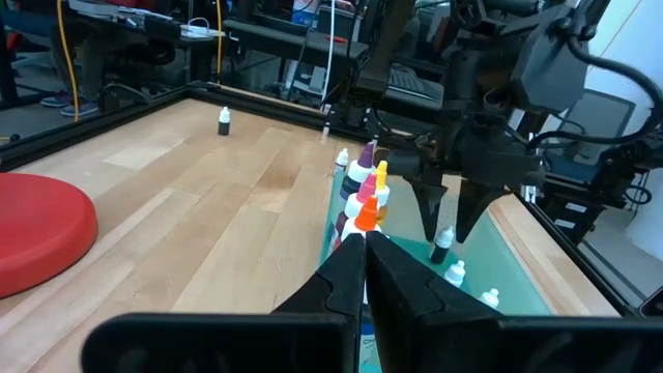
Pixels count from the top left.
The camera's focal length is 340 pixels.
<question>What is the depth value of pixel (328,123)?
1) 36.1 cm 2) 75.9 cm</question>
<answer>2) 75.9 cm</answer>
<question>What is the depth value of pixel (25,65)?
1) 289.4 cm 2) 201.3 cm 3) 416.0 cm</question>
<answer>1) 289.4 cm</answer>
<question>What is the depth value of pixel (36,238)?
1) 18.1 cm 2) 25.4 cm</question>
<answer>2) 25.4 cm</answer>
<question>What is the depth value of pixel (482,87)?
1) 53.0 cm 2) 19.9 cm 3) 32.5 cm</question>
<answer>3) 32.5 cm</answer>
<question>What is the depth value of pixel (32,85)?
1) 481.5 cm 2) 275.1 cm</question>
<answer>2) 275.1 cm</answer>
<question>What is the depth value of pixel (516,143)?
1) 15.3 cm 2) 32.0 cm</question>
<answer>2) 32.0 cm</answer>
